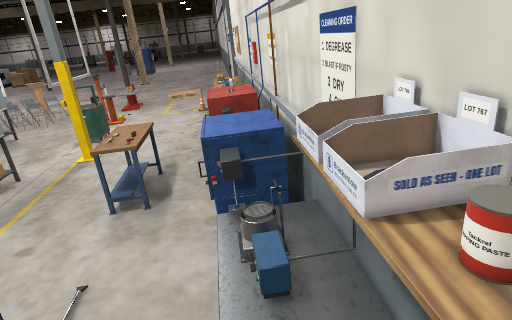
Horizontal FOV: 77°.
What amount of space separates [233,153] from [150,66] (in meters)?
22.427

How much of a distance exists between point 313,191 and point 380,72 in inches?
52.21

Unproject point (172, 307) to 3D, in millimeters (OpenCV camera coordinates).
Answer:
(-670, 1183, 2606)

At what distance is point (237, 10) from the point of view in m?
6.539

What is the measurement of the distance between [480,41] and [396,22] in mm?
351

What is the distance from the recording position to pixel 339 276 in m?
1.544

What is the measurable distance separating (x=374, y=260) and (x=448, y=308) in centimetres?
107.1

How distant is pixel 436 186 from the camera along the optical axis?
0.619 meters

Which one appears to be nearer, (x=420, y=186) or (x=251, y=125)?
(x=420, y=186)

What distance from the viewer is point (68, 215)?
168.00 inches

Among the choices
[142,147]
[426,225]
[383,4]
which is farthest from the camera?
[142,147]

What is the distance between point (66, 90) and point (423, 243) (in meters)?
6.622

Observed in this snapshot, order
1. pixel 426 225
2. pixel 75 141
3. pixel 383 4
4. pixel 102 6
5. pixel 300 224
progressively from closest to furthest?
pixel 426 225, pixel 383 4, pixel 300 224, pixel 75 141, pixel 102 6

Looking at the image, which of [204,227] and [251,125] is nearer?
[251,125]

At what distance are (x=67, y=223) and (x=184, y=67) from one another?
2302.2 centimetres

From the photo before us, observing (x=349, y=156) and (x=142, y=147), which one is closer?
(x=349, y=156)

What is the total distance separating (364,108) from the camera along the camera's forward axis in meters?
1.116

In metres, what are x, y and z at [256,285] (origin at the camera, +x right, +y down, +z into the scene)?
(0.002, 0.597, 1.545)

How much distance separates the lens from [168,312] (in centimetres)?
256.3

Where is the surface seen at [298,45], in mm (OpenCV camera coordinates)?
(287, -773, 2193)

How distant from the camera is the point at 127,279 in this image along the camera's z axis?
2.975 meters

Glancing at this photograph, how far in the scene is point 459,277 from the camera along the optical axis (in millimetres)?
465

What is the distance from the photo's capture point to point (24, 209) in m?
4.573
